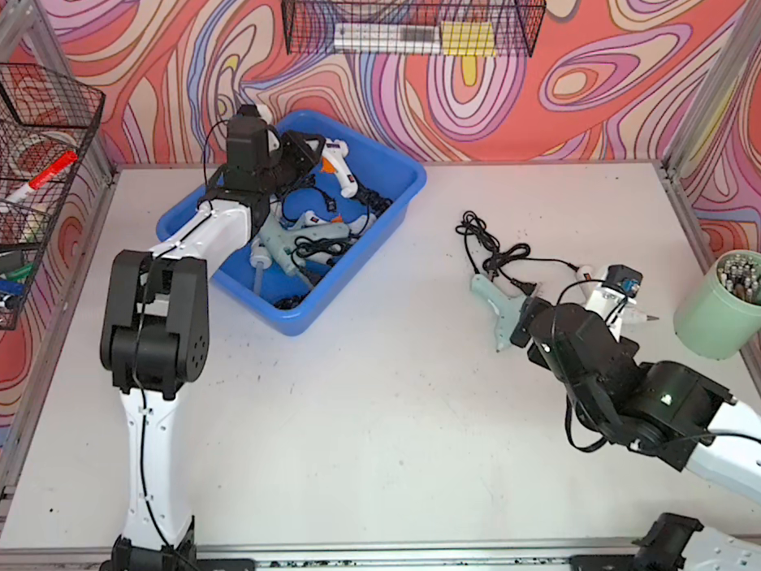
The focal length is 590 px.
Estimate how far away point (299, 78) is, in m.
1.121
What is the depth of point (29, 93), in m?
0.978
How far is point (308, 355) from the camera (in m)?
0.986
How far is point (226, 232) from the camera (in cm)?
71.8
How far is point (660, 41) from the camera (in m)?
1.061
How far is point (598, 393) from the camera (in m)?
0.557
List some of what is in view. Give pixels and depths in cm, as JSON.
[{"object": "white box in basket", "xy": [400, 38], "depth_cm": 84.9}, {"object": "green pen holder cup", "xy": [737, 296], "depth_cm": 84.7}]
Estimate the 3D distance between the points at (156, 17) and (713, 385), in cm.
96.0
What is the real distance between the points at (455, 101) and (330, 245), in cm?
38.4
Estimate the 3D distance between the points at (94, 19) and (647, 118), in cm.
105.2
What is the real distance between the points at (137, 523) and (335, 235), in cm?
54.7
